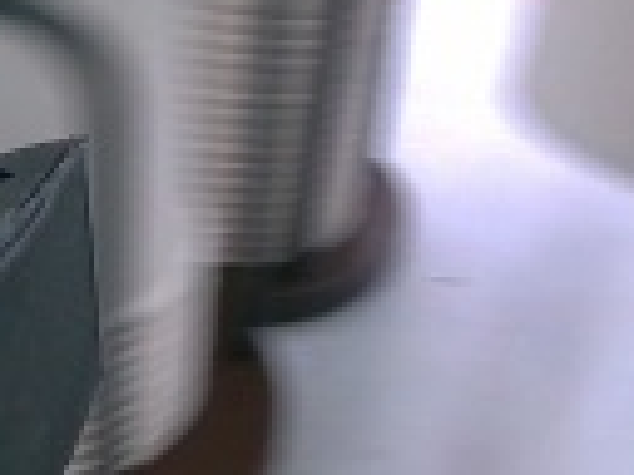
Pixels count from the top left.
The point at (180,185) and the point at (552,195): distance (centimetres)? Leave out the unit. 19.7
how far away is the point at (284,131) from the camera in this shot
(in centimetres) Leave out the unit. 26.4
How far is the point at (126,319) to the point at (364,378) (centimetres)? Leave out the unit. 9.2
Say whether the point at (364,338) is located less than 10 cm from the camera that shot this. Nope.
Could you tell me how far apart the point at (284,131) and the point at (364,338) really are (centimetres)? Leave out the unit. 6.7
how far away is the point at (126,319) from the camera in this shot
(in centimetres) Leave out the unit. 21.1
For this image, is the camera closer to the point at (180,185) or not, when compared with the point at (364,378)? Yep.
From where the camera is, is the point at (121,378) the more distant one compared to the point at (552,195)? Nope.
